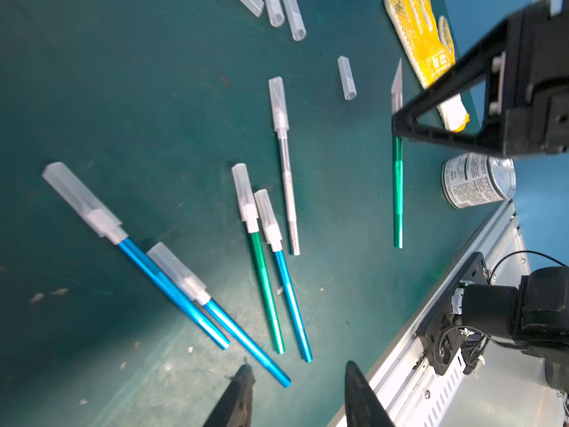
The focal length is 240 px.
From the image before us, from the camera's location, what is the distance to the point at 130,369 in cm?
14.2

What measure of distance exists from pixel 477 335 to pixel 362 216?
257 mm

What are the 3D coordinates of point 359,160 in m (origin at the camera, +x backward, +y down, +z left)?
(-0.254, -0.052, -0.080)

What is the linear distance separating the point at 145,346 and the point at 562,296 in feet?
1.25

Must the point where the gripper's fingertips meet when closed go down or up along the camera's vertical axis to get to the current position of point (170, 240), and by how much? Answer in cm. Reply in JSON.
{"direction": "up", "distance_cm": 3.9}

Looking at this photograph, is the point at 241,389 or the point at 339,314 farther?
the point at 339,314

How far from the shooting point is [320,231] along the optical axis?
0.22m

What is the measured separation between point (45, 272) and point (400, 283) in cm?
29.8

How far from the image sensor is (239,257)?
18.1cm

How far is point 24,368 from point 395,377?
29.4cm

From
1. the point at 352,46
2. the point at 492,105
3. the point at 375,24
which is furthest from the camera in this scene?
the point at 375,24

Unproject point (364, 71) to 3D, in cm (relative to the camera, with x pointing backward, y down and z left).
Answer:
(-27.4, -14.9, -9.1)

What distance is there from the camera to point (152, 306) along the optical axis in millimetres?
151

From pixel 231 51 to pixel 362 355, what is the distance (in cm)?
28.1

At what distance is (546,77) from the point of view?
0.10 meters

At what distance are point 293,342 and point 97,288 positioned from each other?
0.14m

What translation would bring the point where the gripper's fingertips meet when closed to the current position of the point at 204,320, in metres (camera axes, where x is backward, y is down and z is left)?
(-0.069, 0.012, 0.059)

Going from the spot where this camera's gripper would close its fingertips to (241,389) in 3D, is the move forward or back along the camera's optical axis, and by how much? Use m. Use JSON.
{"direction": "back", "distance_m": 0.018}

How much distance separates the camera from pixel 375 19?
293 millimetres

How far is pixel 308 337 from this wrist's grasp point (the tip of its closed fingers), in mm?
120

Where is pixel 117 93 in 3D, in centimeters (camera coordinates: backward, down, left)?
(-15.7, -6.8, 10.2)

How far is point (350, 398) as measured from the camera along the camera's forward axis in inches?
2.98

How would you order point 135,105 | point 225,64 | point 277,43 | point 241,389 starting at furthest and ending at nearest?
point 277,43
point 225,64
point 135,105
point 241,389

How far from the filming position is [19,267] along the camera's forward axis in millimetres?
127

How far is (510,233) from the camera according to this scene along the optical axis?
0.43m

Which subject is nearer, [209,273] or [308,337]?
[209,273]

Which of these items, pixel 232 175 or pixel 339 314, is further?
pixel 339 314
